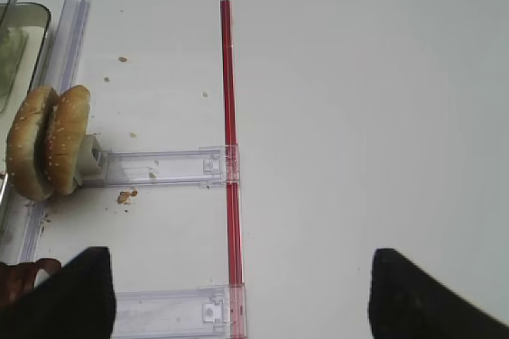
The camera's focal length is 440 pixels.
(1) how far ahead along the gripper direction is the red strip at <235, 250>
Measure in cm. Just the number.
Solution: 20.4
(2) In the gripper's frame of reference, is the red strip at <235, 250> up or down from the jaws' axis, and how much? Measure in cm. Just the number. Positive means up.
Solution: -12.4
